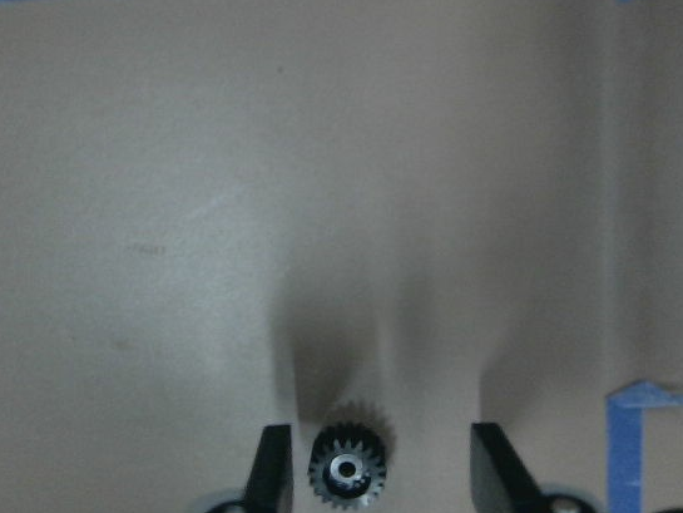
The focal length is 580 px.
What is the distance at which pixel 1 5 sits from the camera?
148mm

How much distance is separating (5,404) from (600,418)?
6.78 inches

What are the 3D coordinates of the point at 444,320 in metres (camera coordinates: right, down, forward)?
(0.028, 0.018, 0.160)

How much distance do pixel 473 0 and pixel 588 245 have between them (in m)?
0.070

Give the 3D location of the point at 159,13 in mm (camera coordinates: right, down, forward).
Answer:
(-46, -62, 147)

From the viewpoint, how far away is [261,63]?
0.148 metres

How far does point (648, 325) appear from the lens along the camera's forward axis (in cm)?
15.8

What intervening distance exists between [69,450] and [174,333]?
0.166 feet

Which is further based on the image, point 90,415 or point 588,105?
point 90,415

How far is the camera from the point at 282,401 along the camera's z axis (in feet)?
0.548

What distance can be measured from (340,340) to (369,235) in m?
0.031

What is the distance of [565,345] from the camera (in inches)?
6.30

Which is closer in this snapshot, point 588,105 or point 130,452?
point 588,105

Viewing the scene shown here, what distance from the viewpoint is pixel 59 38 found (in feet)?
0.489

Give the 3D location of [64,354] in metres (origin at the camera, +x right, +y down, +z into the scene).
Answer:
(-0.080, 0.028, 0.167)

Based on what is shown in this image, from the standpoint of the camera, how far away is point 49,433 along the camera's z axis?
0.566 ft

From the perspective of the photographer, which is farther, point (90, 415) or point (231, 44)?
point (90, 415)

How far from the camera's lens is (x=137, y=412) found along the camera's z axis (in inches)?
6.69

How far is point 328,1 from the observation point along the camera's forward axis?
5.68 inches

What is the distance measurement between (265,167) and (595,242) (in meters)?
0.090

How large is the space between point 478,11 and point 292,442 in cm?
12.7
